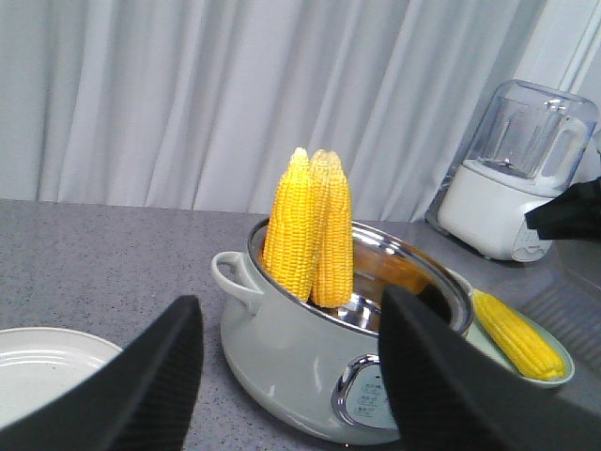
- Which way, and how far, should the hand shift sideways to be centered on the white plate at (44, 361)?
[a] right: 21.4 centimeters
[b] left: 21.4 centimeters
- [b] left: 21.4 centimeters
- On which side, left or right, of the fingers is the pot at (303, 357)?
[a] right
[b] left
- [a] right
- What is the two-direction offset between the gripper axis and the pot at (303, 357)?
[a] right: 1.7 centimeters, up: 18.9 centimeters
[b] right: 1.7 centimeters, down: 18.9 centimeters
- [b] right: 1.7 centimeters, down: 18.9 centimeters
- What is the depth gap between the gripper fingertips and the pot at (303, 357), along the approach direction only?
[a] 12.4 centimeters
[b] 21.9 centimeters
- [b] 21.9 centimeters
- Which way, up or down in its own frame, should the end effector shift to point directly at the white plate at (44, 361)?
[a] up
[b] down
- [b] down
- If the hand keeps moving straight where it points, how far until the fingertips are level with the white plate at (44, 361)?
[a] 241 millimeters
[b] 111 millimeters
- [a] 241 millimeters
